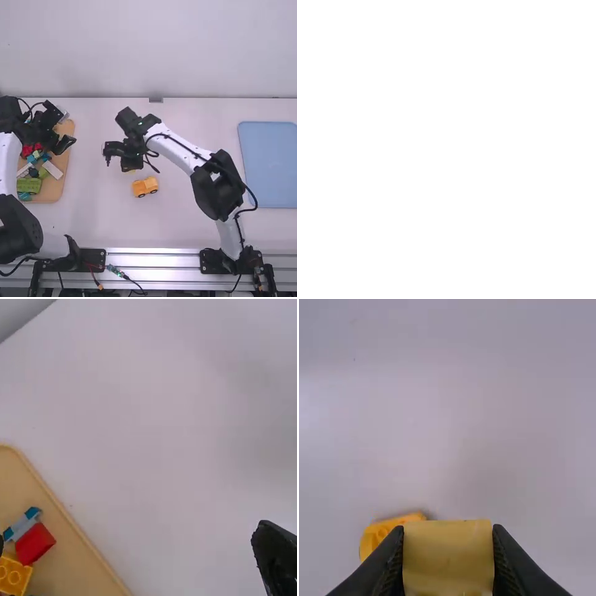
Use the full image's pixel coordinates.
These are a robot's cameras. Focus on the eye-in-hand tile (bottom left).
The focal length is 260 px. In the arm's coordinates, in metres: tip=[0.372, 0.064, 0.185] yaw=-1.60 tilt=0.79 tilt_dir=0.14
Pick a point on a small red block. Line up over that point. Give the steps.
Small red block: pixel (36, 542)
Where the gripper would land: (158, 529)
Offset right in the picture ≈ -0.130 m
Offset up in the picture ≈ -0.014 m
Picture right, in the arm's axes = (cos(yaw), sin(yaw)) = (cos(-1.60), sin(-1.60)) = (-0.029, -1.000)
Picture up, in the arm's axes = (-sin(yaw), cos(yaw)) = (1.000, -0.029)
Move = offset right · picture right + offset up · picture up = -0.130 · (-0.029, -1.000) + (-0.014) · (1.000, -0.029) = (-0.010, 0.130) m
New position = tip + move = (0.372, 0.064) + (-0.010, 0.130) = (0.362, 0.194) m
Length of the move = √((-0.010)² + 0.130²) = 0.130 m
Lined up already (within 0.02 m)? 0.130 ≥ 0.02, so no
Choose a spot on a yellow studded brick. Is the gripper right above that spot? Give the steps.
Yellow studded brick: pixel (11, 576)
Where the gripper would land: (158, 529)
Offset right in the picture ≈ -0.155 m
Offset up in the picture ≈ -0.047 m
Picture right, in the arm's axes = (cos(yaw), sin(yaw)) = (cos(-1.60), sin(-1.60)) = (-0.029, -1.000)
Picture up, in the arm's axes = (-sin(yaw), cos(yaw)) = (1.000, -0.029)
Move = offset right · picture right + offset up · picture up = -0.155 · (-0.029, -1.000) + (-0.047) · (1.000, -0.029) = (-0.043, 0.156) m
New position = tip + move = (0.372, 0.064) + (-0.043, 0.156) = (0.329, 0.220) m
Length of the move = √((-0.043)² + 0.156²) = 0.162 m
Lined up (within 0.02 m)? 0.162 ≥ 0.02, so no
